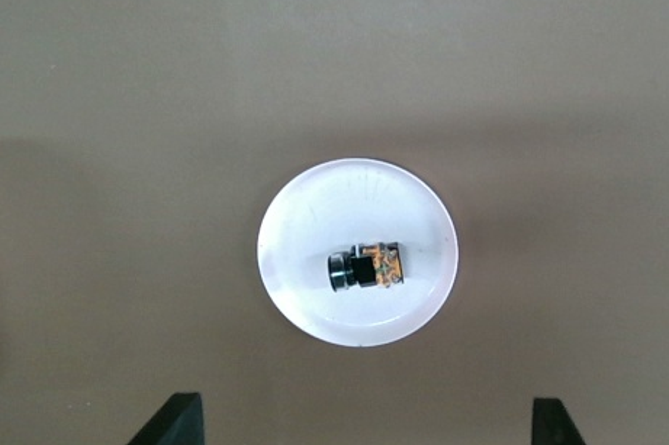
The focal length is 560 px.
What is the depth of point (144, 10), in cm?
47.8
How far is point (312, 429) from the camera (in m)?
0.587
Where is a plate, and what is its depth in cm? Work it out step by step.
Position in the image: (346, 203)
Edges: (257, 252), (457, 252)
Apparent span = 457 - 257 = 200 px
Real span ≈ 18.6 cm
Distance from the camera = focal length · real span / apparent span = 560 · 18.6 / 200 = 52.1 cm
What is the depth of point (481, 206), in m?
0.526
